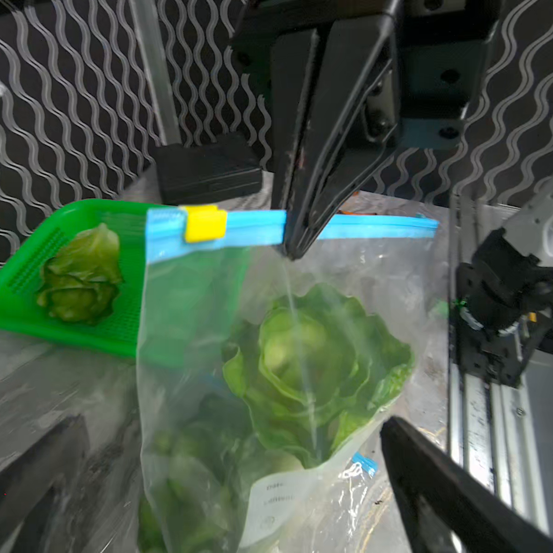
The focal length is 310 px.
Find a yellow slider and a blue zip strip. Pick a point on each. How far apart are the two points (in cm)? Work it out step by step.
Yellow slider: pixel (206, 224), depth: about 10.1 cm
Blue zip strip: pixel (254, 227), depth: about 11.2 cm
Difference in the image plane: about 1.6 cm
Depth difference = 11.2 - 10.1 = 1.1 cm
Total distance = sqrt(difference in the image plane^2 + depth difference^2) = sqrt(1.6^2 + 1.1^2) = 1.9 cm
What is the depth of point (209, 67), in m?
0.746
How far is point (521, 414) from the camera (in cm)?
38.5
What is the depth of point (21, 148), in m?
0.556
